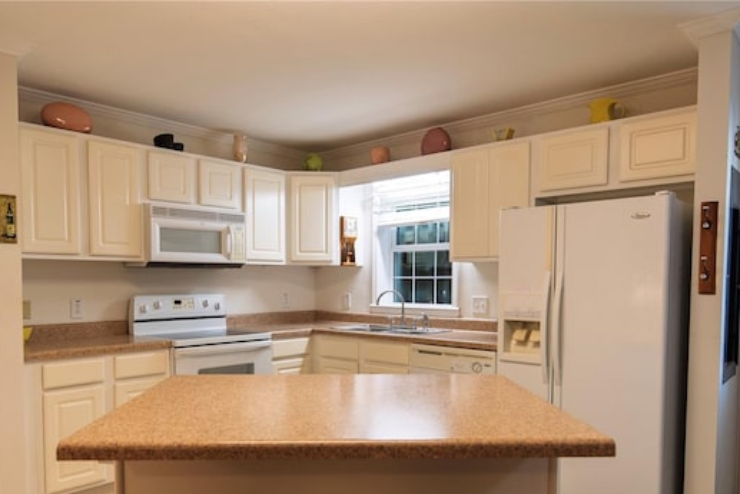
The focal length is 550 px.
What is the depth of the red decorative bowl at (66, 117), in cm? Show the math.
Edge pixels: (40, 112), (92, 122)
True size: about 31.5 cm
Size in the image = sqrt((92 - 40)^2 + (122 - 112)^2) = 53 px
Depth = focal length * true size / size in the image = 550 * 31.5 / 53 = 326.9 cm
